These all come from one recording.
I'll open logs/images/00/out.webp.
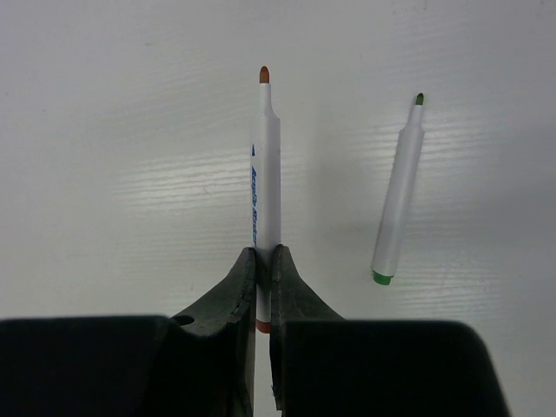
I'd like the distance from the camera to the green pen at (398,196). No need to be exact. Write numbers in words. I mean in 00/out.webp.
two hundred one millimetres
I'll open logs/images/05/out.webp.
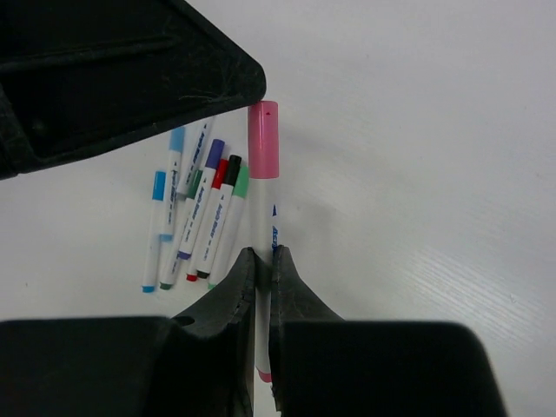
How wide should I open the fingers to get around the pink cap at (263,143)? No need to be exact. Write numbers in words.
twelve millimetres
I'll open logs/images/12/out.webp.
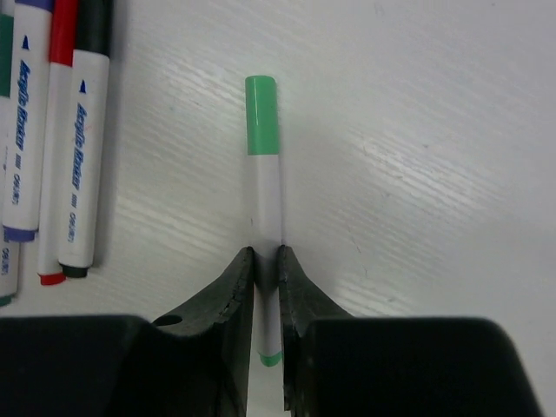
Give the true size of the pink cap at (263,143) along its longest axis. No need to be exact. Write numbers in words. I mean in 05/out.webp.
twenty-nine millimetres
